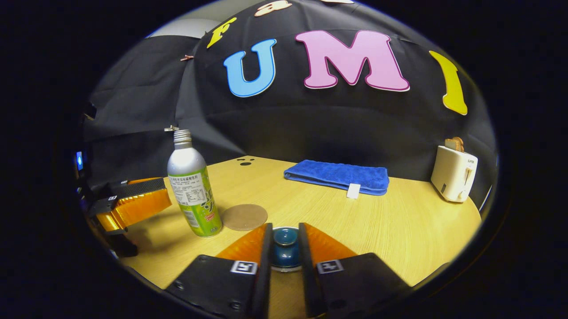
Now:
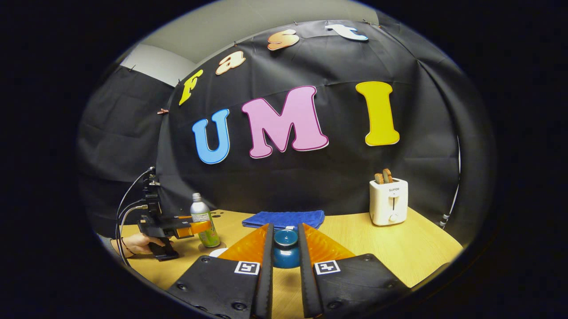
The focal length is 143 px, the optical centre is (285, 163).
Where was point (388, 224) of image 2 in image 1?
[456, 201]
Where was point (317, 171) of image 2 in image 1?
[392, 118]
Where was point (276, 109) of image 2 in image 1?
[344, 42]
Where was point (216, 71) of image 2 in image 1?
[255, 14]
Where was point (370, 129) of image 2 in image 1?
[447, 91]
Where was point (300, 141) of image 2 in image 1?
[376, 77]
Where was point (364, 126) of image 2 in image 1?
[441, 87]
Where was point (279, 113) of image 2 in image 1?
[348, 46]
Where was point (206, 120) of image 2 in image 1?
[243, 52]
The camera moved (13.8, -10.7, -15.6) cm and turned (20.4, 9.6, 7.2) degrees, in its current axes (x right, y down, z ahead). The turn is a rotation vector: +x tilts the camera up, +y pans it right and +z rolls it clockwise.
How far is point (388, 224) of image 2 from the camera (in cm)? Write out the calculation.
In image 1: (456, 201)
Lens distortion: too large to triangulate
Depth ~ 35.3 cm
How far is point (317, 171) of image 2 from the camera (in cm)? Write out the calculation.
In image 1: (392, 118)
Lens distortion: too large to triangulate
Depth ~ 62.7 cm
